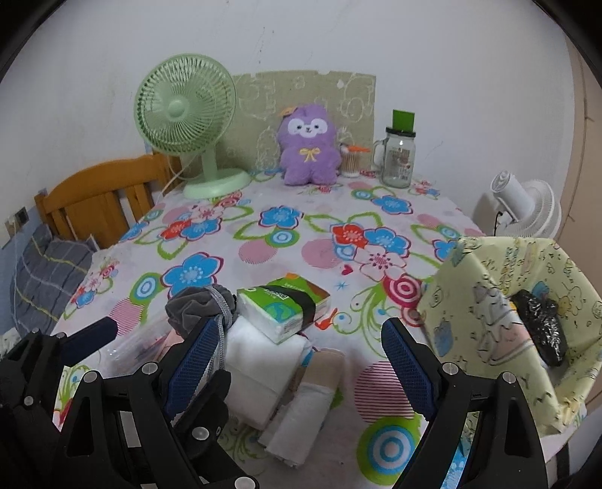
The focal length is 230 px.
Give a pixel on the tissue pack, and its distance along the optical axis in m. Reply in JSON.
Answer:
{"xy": [282, 307], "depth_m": 0.177}

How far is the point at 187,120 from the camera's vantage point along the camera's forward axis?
332 mm

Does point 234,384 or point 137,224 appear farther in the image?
point 137,224

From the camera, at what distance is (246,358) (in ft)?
0.525

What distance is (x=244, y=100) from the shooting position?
49.4cm

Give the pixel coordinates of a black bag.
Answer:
[542,324]

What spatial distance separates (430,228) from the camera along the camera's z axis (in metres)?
0.347

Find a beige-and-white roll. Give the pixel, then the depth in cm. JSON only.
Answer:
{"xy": [312, 399], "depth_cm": 13.9}

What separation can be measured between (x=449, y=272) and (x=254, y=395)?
0.560ft

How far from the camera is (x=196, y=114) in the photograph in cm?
33.0

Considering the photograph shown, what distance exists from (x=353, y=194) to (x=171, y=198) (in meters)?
0.427

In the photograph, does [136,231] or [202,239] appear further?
[136,231]

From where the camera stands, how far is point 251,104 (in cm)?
50.3

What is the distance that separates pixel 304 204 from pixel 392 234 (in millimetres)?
169

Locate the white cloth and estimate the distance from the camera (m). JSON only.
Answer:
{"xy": [260, 361], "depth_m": 0.160}

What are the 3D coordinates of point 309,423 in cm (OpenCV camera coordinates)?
(0.7, 11.1, 12.6)

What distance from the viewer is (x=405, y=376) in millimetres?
80

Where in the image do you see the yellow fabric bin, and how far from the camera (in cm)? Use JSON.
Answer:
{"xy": [470, 301], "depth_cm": 12.5}

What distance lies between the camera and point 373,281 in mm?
254

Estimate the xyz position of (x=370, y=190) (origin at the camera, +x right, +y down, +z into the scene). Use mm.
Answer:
(155, -146, 475)

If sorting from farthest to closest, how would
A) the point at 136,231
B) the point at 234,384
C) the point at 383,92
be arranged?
the point at 383,92, the point at 136,231, the point at 234,384

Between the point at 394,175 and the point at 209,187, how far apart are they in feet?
1.369
